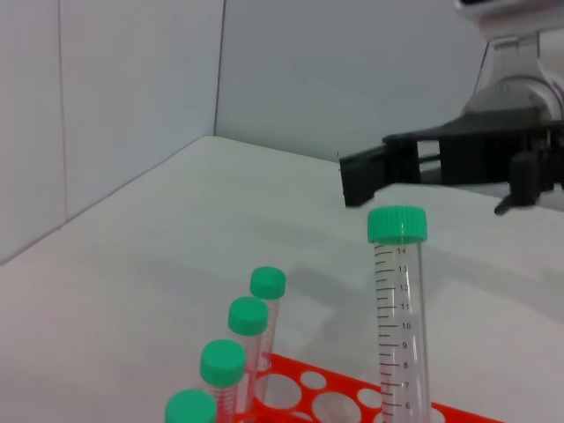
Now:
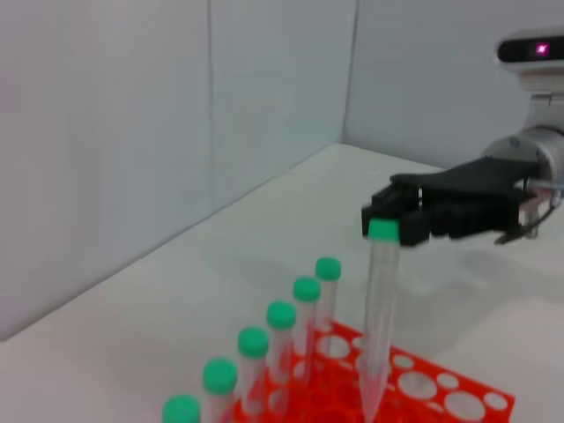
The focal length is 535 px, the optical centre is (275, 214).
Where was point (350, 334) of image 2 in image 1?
[295, 369]
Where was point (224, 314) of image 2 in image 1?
[101, 359]
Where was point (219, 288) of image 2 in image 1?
[90, 322]
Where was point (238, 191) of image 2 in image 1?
[99, 192]
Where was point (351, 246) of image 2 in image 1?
[251, 251]
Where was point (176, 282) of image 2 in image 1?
[23, 320]
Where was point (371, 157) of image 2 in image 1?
[250, 150]
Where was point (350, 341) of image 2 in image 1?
[297, 379]
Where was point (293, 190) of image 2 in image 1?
[168, 189]
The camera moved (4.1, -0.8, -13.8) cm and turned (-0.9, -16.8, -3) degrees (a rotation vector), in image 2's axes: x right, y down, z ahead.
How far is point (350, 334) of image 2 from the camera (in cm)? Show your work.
Same point in image 1: (295, 369)
Lens distortion: small
With the camera's turn undone = (295, 369) rotated by (0.9, 16.8, 3) degrees = (449, 373)
Disparity in x = 449 - 350 = 99 px
Pixels from centre = 449 - 275 = 174 px
Depth = (focal length * move right - pixels from centre * move ahead) / disparity = (535 * 4.1 - 174 * (-13.8)) / 99 = (2193.5 - (-2401.2)) / 99 = 4594.7 / 99 = 46.4 cm
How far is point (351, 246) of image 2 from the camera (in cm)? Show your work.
Same point in image 1: (251, 251)
Lens distortion: small
With the camera's turn undone = (251, 251) rotated by (0.9, 16.8, 3) degrees = (409, 246)
Disparity in x = 409 - 351 = 58 px
Pixels from centre = 409 - 275 = 134 px
Depth = (focal length * move right - pixels from centre * move ahead) / disparity = (535 * 4.1 - 134 * (-13.8)) / 58 = (2193.5 - (-1849.2)) / 58 = 4042.7 / 58 = 69.7 cm
